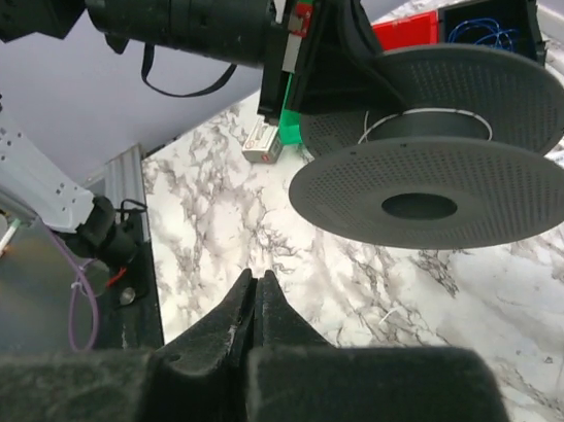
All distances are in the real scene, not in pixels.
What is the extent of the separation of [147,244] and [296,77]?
1.770 feet

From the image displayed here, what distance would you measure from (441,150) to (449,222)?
0.311 ft

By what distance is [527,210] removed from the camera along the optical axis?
0.242 meters

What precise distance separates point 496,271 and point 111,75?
2.392 ft

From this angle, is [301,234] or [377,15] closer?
[301,234]

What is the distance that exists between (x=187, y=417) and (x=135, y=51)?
0.821m

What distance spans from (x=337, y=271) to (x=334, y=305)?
4.7cm

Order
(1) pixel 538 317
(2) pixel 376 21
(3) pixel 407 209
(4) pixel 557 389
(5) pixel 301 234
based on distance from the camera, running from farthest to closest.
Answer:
(2) pixel 376 21, (5) pixel 301 234, (1) pixel 538 317, (4) pixel 557 389, (3) pixel 407 209

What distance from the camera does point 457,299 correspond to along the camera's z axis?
451mm

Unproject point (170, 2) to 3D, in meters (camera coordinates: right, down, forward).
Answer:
(-0.060, -0.112, 0.218)

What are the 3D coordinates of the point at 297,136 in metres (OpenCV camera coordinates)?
(0.024, -0.119, 0.651)

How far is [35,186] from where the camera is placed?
19.72 inches

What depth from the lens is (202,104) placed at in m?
0.870

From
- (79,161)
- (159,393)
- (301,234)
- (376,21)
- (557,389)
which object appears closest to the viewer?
(159,393)

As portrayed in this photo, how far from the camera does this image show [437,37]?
58.0cm

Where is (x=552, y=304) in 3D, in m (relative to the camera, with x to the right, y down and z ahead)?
(0.278, 0.096, 0.411)

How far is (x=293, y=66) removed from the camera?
0.228 m

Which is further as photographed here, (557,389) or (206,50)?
(557,389)

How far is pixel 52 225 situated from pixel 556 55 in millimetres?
751

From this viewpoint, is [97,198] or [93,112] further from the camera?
[93,112]

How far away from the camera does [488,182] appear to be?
0.220 meters

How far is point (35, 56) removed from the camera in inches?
28.03

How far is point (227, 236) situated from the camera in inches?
25.26
